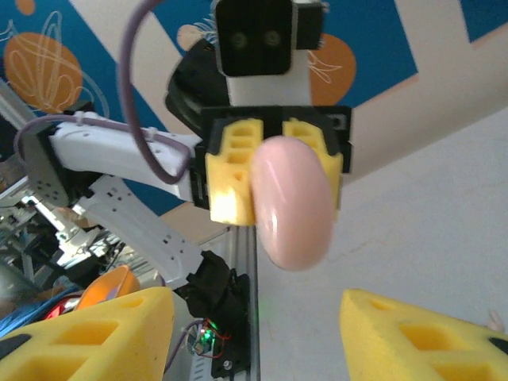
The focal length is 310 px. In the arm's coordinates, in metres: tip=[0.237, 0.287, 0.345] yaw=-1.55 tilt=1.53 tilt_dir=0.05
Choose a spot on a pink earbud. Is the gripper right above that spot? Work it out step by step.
Pink earbud: at (291, 190)
Where the gripper would land: below the picture
Gap right in the picture ≈ 0.022 m
Gap up in the picture ≈ 0.022 m
Picture right, in the arm's axes = (cos(yaw), sin(yaw)) = (cos(-1.55), sin(-1.55)) = (0.021, -1.000)
Picture up, in the arm's axes = (-sin(yaw), cos(yaw)) = (1.000, 0.021)
Move = gap right · picture right + gap up · picture up = 0.022 · (0.021, -1.000) + 0.022 · (1.000, 0.021) = (0.022, -0.022) m
New position = tip + move = (0.237, 0.287) + (0.022, -0.022) = (0.259, 0.265) m
Distance to move = √(0.022² + (-0.022)²) = 0.031 m
Lined up (within 0.02 m)? 0.031 ≥ 0.02, so no
